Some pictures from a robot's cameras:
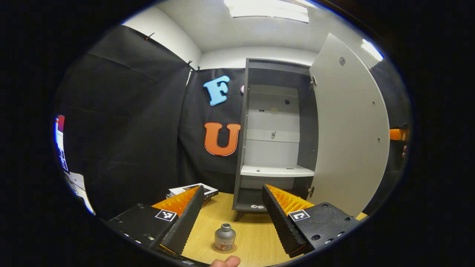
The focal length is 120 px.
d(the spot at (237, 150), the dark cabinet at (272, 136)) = 30 cm.
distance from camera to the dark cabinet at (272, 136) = 68 cm.
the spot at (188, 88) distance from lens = 101 cm.
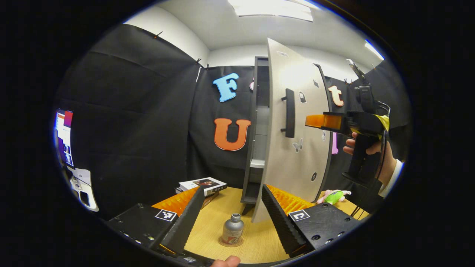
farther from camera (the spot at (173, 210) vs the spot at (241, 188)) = The spot at (241, 188).
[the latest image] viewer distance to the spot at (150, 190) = 64 cm.
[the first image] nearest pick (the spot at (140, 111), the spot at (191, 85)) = The spot at (140, 111).
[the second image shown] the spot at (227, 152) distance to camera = 92 cm.
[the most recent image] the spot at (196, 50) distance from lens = 146 cm.
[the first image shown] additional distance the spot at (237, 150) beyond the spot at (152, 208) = 80 cm.
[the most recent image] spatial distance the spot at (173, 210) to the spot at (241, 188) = 90 cm.
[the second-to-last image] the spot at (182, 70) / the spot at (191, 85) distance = 24 cm.
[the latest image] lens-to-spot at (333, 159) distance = 73 cm.
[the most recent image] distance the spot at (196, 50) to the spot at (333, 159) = 253 cm.
